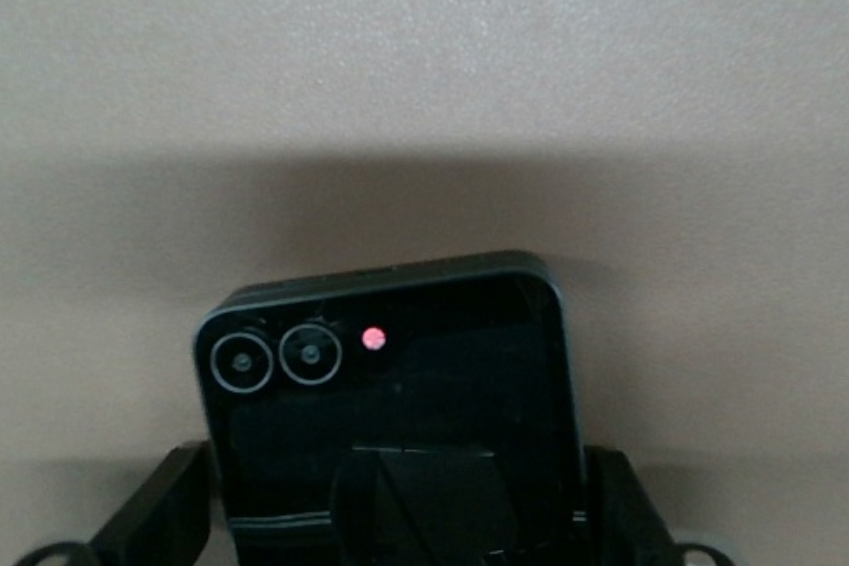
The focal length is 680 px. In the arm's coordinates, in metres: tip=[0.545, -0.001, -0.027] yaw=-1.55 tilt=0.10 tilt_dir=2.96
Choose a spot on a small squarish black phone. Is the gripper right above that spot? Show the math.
Small squarish black phone: at (394, 426)
Spot straight below the gripper: (398, 468)
Gap right in the picture ≈ 0.003 m
Gap up in the picture ≈ 0.029 m
Picture right, in the arm's axes = (cos(yaw), sin(yaw)) = (cos(-1.55), sin(-1.55)) = (0.021, -1.000)
Picture up, in the arm's axes = (-sin(yaw), cos(yaw)) = (1.000, 0.021)
Move = gap right × picture right + gap up × picture up = 0.003 × (0.021, -1.000) + 0.029 × (1.000, 0.021) = (0.029, -0.002) m
Target = tip + move = (0.545, -0.001) + (0.029, -0.002) = (0.574, -0.003) m
Length of the move = √(0.029² + (-0.002)²) = 0.029 m
Lined up (within 0.02 m)? 0.029 ≥ 0.02, so no
